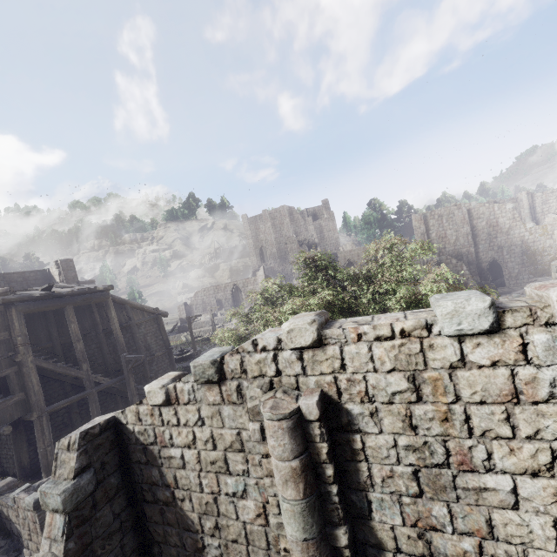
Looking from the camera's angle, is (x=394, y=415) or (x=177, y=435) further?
(x=177, y=435)

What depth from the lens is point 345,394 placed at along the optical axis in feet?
14.3

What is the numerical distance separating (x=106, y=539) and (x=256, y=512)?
11.7 feet

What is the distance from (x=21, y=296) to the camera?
13.1 m

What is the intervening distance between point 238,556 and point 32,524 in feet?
23.6

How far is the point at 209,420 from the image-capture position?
5.53 metres

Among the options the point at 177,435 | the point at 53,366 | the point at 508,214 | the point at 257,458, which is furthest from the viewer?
the point at 508,214

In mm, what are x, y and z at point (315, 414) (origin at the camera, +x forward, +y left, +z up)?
(4242, -563, -2075)

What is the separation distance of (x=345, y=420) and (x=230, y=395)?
216 centimetres

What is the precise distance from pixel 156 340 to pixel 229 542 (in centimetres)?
1837

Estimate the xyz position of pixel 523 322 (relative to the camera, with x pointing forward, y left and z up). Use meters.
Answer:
(3.38, -2.98, -0.53)

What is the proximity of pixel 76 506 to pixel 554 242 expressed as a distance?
153ft

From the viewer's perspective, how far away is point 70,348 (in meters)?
16.5

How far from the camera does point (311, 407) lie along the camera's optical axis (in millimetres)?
4242

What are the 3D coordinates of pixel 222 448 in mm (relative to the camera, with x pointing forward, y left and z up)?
(5473, 1103, -3343)

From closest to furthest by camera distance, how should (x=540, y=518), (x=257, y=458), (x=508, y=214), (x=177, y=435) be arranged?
(x=540, y=518) → (x=257, y=458) → (x=177, y=435) → (x=508, y=214)

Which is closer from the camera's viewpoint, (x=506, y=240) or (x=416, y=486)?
(x=416, y=486)

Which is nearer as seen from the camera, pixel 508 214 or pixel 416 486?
pixel 416 486

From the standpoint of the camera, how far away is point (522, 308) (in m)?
3.38

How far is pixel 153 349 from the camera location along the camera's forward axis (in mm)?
21484

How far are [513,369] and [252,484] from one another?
4.75 meters

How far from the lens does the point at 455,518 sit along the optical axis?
12.8 ft

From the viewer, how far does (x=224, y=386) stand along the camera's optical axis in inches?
209
